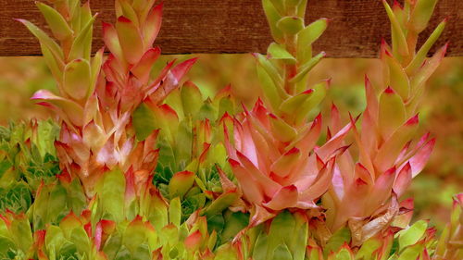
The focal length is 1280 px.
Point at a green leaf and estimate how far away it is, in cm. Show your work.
Position in the image: (426, 48)
Endpoints: (408, 72), (445, 19)
Size in pixels = √((445 − 408)² + (72 − 19)²) = 65 px
Real size ≈ 2.8 cm
Distance from the camera = focal length × real size ÷ size in pixels = 1280 × 2.8 ÷ 65 = 55.1 cm
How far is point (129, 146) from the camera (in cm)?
61.9
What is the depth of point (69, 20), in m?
0.582
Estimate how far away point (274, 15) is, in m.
0.538
